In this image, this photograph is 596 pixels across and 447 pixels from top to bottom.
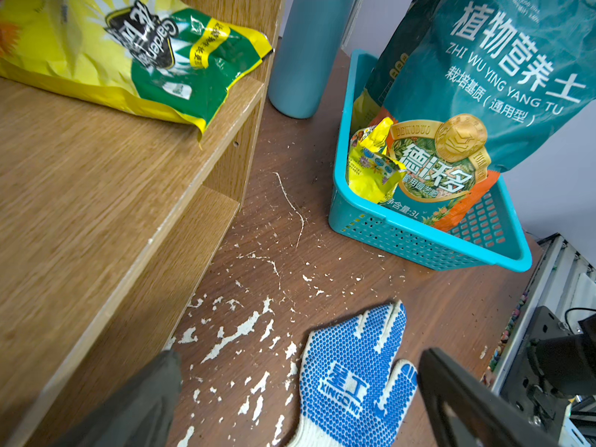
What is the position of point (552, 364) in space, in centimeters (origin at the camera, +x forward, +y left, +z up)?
(33.4, -33.2, -17.2)

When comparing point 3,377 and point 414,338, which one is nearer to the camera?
point 3,377

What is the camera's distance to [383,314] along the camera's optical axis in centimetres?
31.1

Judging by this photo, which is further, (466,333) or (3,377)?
(466,333)

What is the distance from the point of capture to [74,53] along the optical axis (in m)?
0.11

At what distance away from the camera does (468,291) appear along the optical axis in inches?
15.60

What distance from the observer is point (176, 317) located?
23.6cm

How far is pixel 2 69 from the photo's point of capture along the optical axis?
118 millimetres

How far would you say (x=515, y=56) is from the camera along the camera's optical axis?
25.2 centimetres

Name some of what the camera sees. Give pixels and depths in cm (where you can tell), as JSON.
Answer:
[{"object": "blue dotted glove", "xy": [352, 379], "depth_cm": 26.8}, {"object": "large teal soil bag", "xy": [516, 77], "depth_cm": 26.0}, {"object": "teal basket", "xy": [418, 240]}]

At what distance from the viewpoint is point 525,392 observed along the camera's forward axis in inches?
13.00

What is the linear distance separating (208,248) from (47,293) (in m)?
0.19

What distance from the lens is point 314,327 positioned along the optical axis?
291 millimetres

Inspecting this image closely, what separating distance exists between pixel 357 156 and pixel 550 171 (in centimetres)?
52.9

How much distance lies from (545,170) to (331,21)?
0.55m

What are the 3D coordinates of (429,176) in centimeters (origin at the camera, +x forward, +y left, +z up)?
(31.8, -16.5, 5.5)

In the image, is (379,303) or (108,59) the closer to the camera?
(108,59)
